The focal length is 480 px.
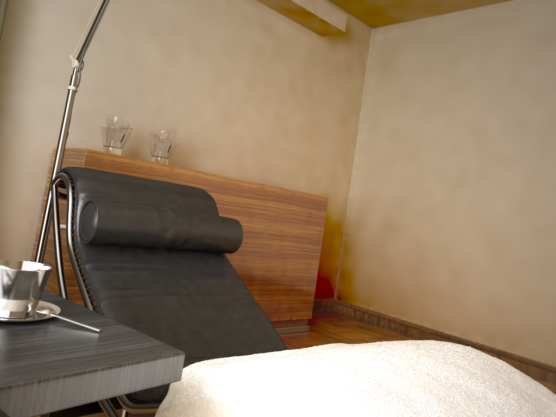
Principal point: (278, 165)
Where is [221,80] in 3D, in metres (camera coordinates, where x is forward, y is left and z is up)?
(3.15, 0.37, 0.56)

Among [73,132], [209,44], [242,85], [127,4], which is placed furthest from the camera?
[242,85]

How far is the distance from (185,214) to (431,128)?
8.48ft

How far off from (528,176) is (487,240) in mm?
498

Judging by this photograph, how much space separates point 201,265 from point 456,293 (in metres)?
2.30

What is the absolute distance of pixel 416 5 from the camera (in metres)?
3.69

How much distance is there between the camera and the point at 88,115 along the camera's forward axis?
8.38ft

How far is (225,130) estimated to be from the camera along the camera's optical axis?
318cm

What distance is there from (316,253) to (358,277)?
888mm

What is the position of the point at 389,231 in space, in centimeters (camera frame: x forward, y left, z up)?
(378, -88, -52)

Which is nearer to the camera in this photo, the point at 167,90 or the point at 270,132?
the point at 167,90

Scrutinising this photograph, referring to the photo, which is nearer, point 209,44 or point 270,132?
point 209,44

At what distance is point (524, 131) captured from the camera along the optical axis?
3.19 meters

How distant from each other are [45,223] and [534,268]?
2.79 meters

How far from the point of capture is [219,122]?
10.3ft

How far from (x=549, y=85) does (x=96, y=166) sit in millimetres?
2811

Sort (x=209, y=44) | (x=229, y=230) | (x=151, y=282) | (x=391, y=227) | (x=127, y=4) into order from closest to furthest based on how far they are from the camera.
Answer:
1. (x=151, y=282)
2. (x=229, y=230)
3. (x=127, y=4)
4. (x=209, y=44)
5. (x=391, y=227)

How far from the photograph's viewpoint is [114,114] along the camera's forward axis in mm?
2652

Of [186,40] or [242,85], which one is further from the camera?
[242,85]

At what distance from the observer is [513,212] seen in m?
3.15

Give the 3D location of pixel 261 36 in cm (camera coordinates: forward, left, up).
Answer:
(337, 11, 91)

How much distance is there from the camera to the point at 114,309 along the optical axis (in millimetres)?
1269

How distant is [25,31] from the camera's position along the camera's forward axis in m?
2.33
